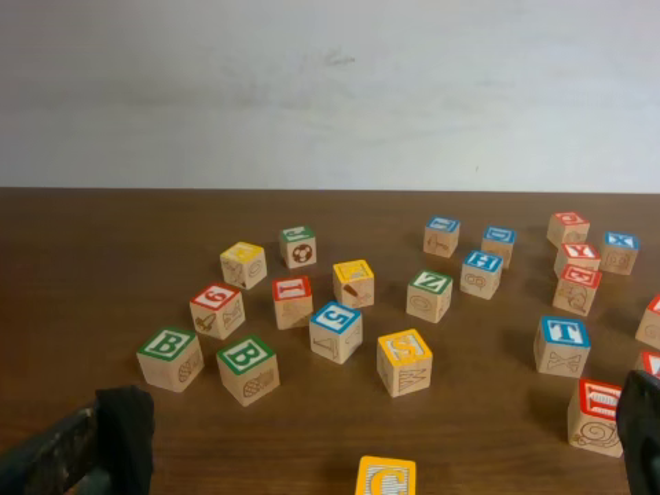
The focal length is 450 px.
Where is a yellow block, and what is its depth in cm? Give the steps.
Pixel: (388, 475)
Endpoints: (358, 475), (415, 475)
Size in the image = 415 - 358 = 57 px
True size ≈ 3.0 cm
Distance from the camera = focal length · true size / size in the image = 450 · 3.0 / 57 = 23.7 cm
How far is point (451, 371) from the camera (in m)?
0.33
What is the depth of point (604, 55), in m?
0.53
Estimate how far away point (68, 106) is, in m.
0.56
